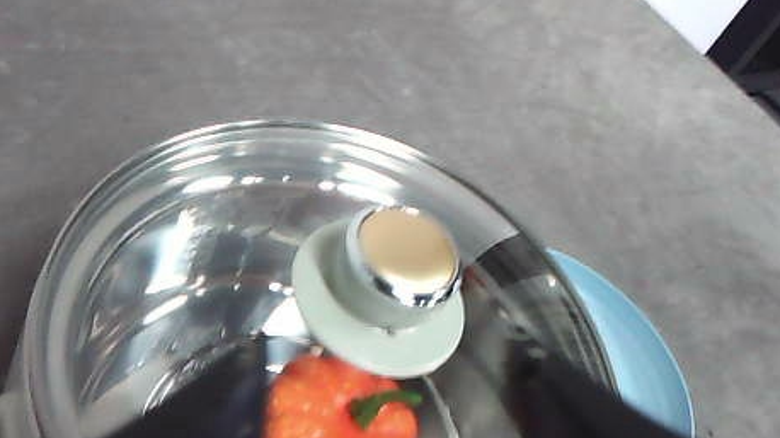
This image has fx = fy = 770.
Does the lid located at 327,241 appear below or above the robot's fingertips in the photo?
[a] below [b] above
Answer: [b]
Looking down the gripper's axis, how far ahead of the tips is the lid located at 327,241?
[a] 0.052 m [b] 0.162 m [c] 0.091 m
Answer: [b]
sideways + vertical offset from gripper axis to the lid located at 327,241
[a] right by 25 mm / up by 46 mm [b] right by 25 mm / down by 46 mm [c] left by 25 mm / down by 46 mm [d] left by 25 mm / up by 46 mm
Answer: [c]
